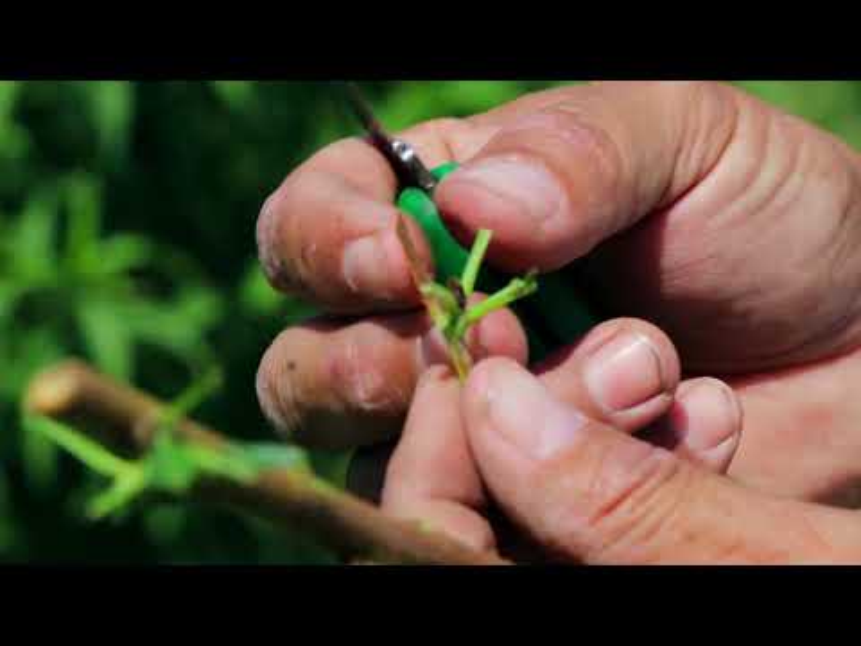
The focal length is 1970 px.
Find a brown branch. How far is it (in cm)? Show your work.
Pixel: (266, 490)
Opposite edges: (36, 379), (506, 562)
Apparent size = √((506 − 36)² + (562 − 379)²) = 504 px
True size ≈ 8.1 cm
Depth = focal length × true size / apparent size = 1970 × 8.1 / 504 = 31.7 cm
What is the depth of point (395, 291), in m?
0.449
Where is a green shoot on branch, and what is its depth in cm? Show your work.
Pixel: (167, 456)
Opposite edges: (31, 431), (304, 453)
Apparent size = √((304 − 31)² + (453 − 431)²) = 274 px
True size ≈ 4.3 cm
Depth = focal length × true size / apparent size = 1970 × 4.3 / 274 = 30.9 cm
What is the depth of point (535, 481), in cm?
40.2
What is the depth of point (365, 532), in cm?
33.5
